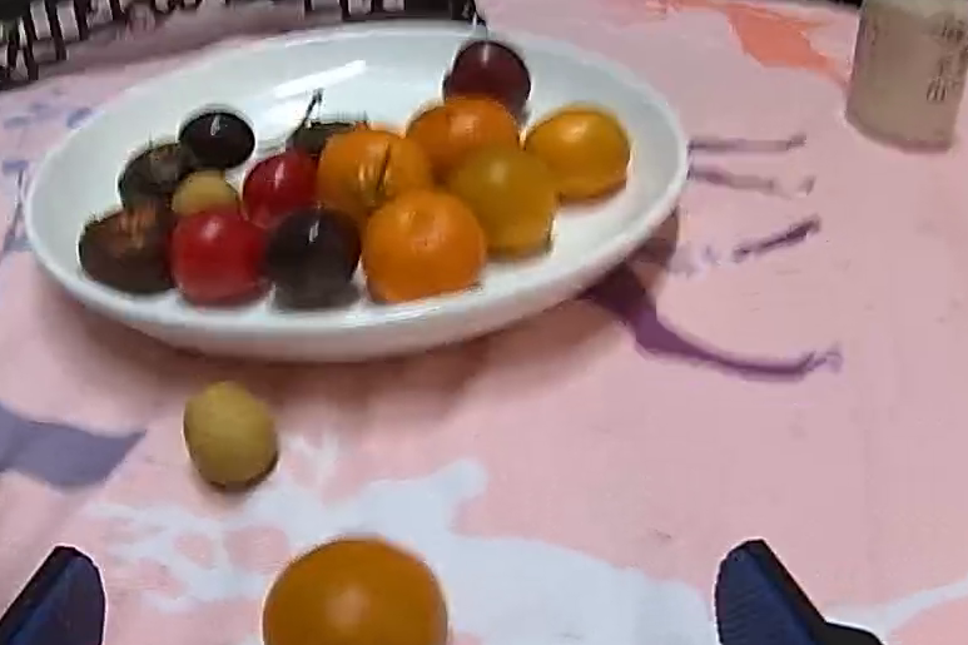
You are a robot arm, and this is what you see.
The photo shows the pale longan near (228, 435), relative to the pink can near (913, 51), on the left.
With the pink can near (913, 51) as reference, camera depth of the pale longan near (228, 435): closer.
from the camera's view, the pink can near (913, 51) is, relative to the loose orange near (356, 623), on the right.
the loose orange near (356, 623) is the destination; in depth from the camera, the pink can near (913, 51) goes closer
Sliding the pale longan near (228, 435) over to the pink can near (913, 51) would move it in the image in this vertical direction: up.
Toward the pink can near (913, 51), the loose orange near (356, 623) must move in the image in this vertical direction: up.
